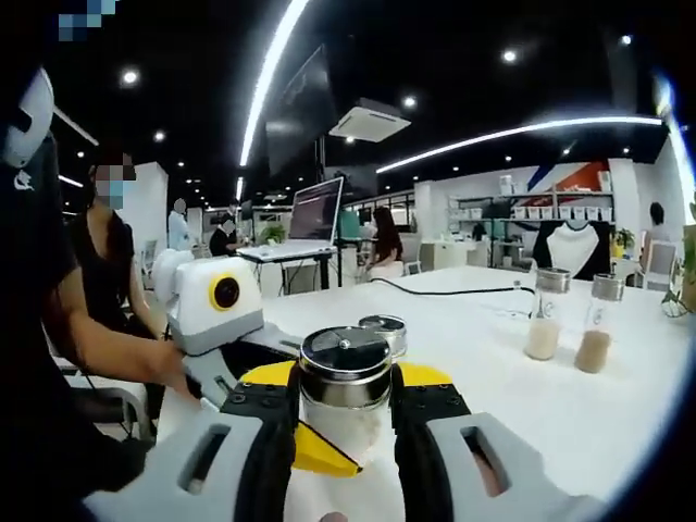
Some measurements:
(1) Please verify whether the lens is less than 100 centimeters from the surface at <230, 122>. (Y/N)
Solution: N.
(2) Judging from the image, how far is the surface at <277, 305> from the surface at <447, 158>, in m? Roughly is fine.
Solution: 5.62 meters.
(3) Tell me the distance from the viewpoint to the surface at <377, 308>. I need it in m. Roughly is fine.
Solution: 0.51 meters.
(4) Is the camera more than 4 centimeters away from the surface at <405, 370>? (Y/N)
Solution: Y.
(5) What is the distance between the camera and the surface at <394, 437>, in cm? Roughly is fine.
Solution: 15 centimeters.
